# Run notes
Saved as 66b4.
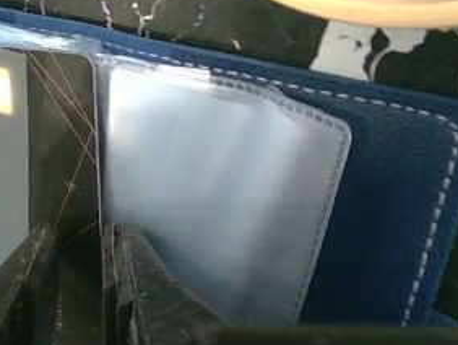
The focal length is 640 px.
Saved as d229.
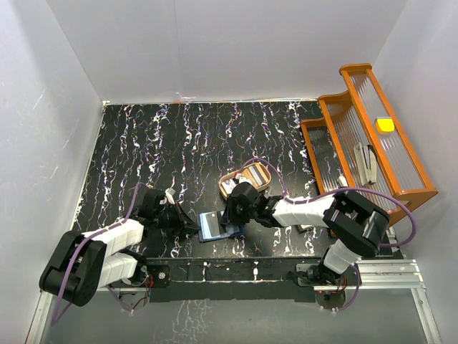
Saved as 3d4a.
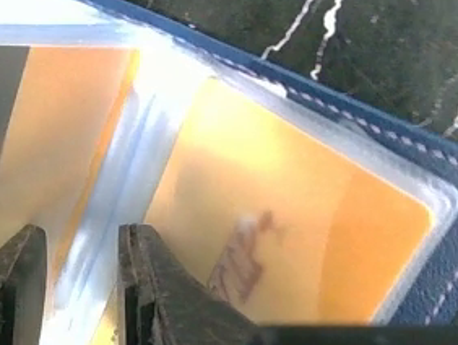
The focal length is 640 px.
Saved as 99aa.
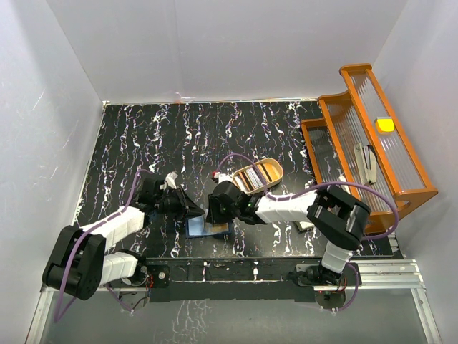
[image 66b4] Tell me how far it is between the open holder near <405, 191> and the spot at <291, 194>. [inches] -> about 0.8in
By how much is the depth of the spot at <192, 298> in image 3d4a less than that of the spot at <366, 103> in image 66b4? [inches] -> 1.0in
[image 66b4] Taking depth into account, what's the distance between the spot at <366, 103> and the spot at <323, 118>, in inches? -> about 0.3in
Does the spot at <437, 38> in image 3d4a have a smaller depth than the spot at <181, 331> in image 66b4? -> no
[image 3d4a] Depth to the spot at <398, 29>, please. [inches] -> about 5.1in
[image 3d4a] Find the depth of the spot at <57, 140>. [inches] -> about 5.4in
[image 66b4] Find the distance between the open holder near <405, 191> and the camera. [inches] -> about 4.9in
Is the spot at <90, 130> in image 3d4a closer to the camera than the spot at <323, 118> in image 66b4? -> no
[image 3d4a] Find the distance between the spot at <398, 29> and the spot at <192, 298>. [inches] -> about 2.7in
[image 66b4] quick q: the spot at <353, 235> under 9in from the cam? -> yes
